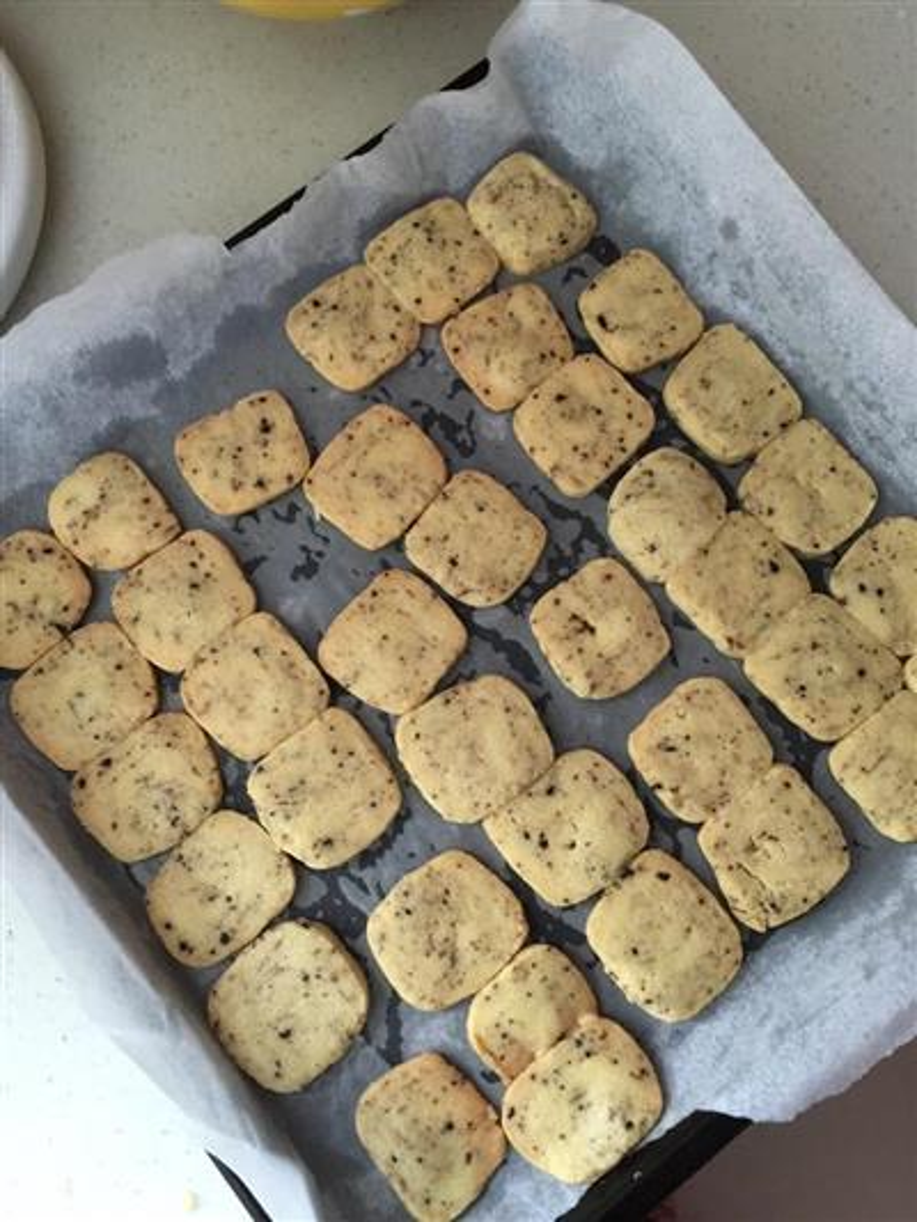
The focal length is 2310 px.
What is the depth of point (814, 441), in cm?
72.9
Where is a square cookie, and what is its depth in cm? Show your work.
Location: (665, 938)
Opposite edges: (629, 870), (702, 1007)
Apparent span = sqrt((702 - 629)^2 + (1007 - 870)^2) = 155 px
Real span: about 4.7 cm
Depth = focal length * real span / apparent span = 2310 * 4.7 / 155 = 70.0 cm
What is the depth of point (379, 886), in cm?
71.1
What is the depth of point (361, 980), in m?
0.70
